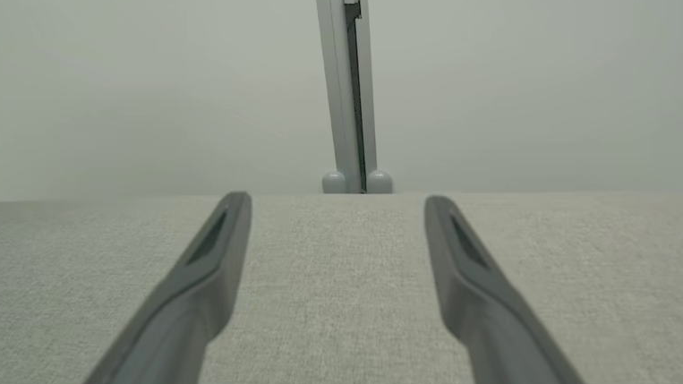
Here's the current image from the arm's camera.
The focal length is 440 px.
Query: Report the point-to-point distance between the surface at (618, 29) and the surface at (339, 209). Round it.
Result: 0.42 metres
Query: nearer the camera? the surface at (36, 106) or the surface at (483, 10)
Result: the surface at (483, 10)
Query: Distance of the surface at (609, 283) from the lens? Round it.
Result: 0.25 metres
Query: Distance from camera to the surface at (339, 209): does it exceed 0.88 metres?
Result: no
Query: How long would a straight line from the surface at (483, 10) to the surface at (609, 283) be? Round it.
Result: 0.39 metres
Query: If you measured straight from the surface at (549, 101) to the surface at (268, 295) with a ruler, what would you get? Round it.
Result: 0.47 metres
Query: How far away does the surface at (268, 295) sit from the point where this was shot? Round it.
Result: 0.26 metres
Query: What distance separates the surface at (618, 29) from the camera? Round it.
Result: 0.51 metres
